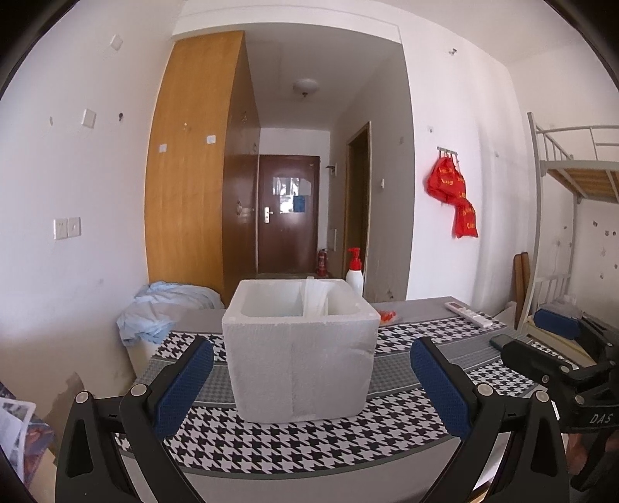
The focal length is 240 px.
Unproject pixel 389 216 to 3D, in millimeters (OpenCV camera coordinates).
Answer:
(638, -426, 1829)

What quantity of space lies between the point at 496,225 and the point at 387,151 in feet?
3.825

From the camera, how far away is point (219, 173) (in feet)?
4.378

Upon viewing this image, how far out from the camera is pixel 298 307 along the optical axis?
15.56 inches

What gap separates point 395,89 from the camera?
1.446 m

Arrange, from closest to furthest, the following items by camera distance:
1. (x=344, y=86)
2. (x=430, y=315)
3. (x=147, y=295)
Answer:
(x=430, y=315), (x=147, y=295), (x=344, y=86)

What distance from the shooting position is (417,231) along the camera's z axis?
149.7 cm

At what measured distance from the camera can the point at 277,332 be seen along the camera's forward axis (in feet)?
0.786

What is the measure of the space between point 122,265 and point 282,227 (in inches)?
118.13

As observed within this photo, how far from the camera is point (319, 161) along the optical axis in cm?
376.5

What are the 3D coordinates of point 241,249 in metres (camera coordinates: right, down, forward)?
(-0.690, -0.197, 2.309)

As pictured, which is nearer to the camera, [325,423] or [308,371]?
[308,371]

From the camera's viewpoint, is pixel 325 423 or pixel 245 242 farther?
pixel 245 242

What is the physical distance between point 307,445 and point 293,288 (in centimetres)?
24.3

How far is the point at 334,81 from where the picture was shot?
78.08 inches

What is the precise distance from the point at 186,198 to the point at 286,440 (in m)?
1.491

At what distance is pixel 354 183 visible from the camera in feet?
9.165
